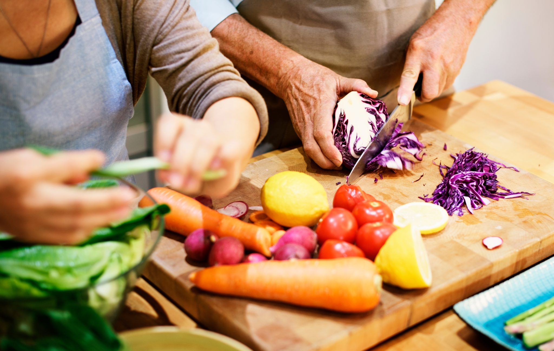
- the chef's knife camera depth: 1.06 m
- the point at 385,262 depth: 0.79 m
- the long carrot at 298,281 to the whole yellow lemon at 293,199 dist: 0.13 m
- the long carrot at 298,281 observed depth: 0.77 m
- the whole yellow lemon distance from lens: 0.87 m
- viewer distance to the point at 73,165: 0.62 m
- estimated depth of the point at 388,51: 1.19 m
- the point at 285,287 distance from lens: 0.77 m
